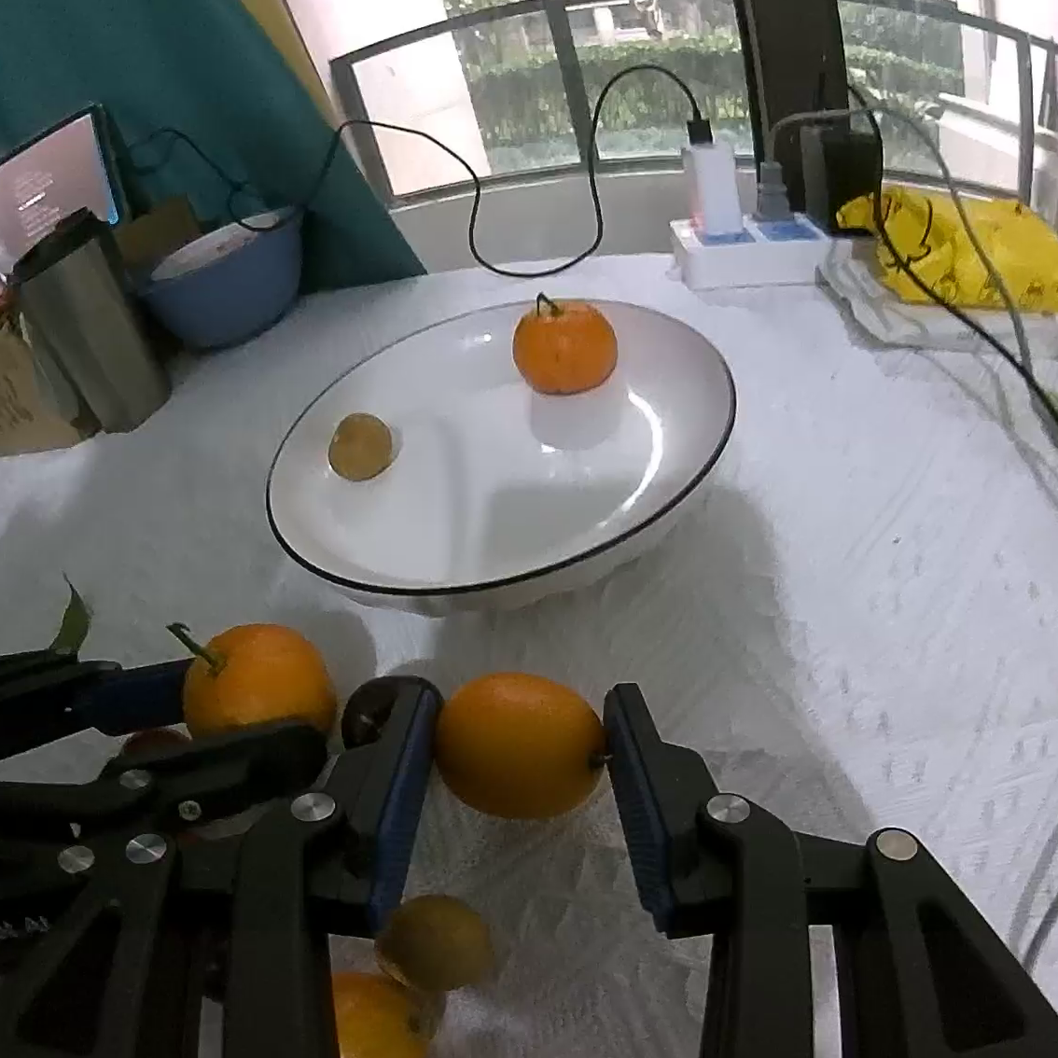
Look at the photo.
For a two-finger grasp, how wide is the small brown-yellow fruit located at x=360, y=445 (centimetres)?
2.7 centimetres

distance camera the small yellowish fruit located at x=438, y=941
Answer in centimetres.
9.7 centimetres

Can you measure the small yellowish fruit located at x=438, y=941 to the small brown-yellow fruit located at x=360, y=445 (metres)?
0.177 metres

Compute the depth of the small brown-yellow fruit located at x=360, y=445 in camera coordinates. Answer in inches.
8.6 inches

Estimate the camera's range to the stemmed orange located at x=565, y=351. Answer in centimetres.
22.1 centimetres

